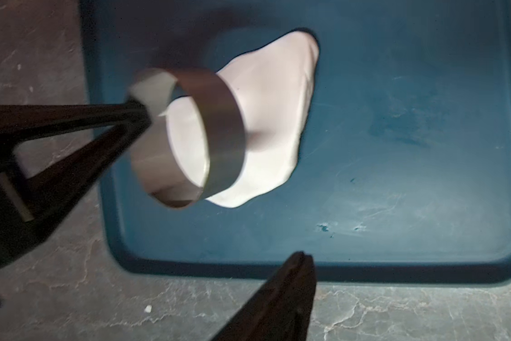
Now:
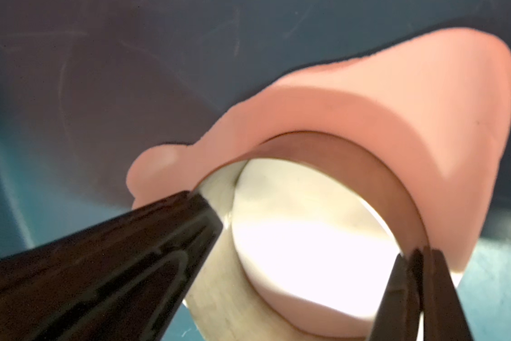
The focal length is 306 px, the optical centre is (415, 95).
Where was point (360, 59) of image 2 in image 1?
[265, 46]
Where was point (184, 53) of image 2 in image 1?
[198, 51]
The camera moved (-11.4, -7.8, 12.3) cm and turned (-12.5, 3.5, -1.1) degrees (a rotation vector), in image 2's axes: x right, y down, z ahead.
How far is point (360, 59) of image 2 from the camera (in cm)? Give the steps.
Same point in image 1: (265, 46)
Lens distortion: small
Corrected for the turn = (265, 46) rotated by (12.5, -3.5, 1.1) degrees = (232, -33)
Parallax in x = 232 − 360 = -128 px
Pixels from centre = 232 − 415 = -183 px
Depth = (focal length × move right − pixels from centre × move ahead) / parallax = (306 × (-11.4) − (-183) × 12.3) / (-128) = (-3488.4 − (-2250.9)) / (-128) = -1237.5 / (-128) = 9.7 cm
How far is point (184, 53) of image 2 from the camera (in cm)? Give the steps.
Same point in image 1: (198, 51)
Lens distortion: small
Corrected for the turn = (198, 51) rotated by (12.5, -3.5, 1.1) degrees = (155, -30)
Parallax in y = -30 − 53 = -83 px
Pixels from centre = -30 − 95 = -125 px
Depth = (focal length × move down − pixels from centre × move ahead) / parallax = (306 × (-7.8) − (-125) × 12.3) / (-83) = (-2386.8 − (-1537.5)) / (-83) = -849.3 / (-83) = 10.2 cm
